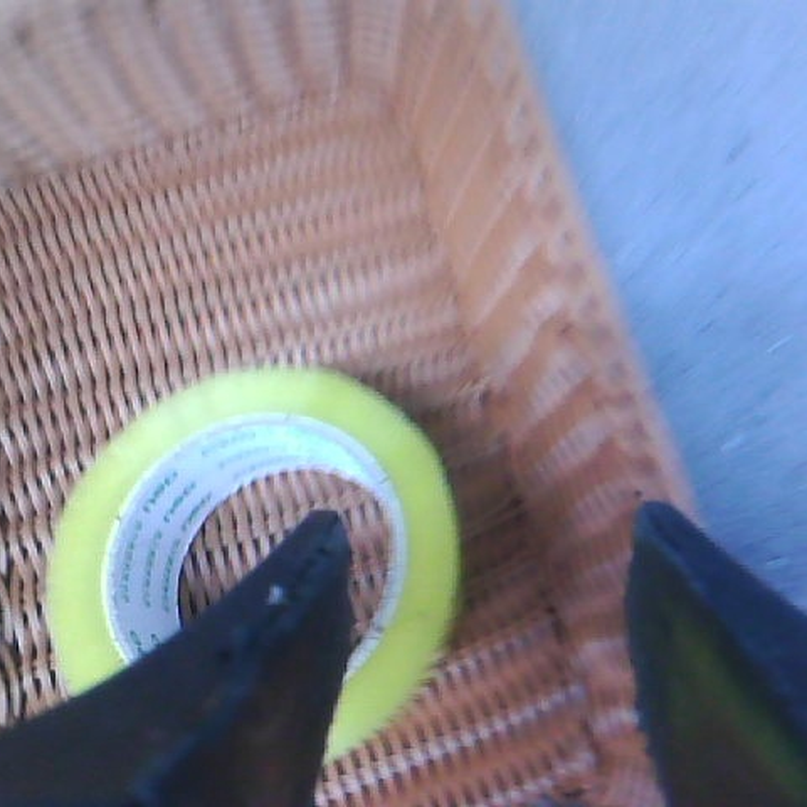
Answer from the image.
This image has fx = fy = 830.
tool tip to the tape located at [242, 427]: 132 mm
jaw tips to the brown basket located at [199, 189] forward along the approach axis: 211 mm
the brown basket located at [199, 189] side relative to gripper (left/right): left
Vertical TCP aim correction toward the brown basket located at [199, 189] (wrist cam): up
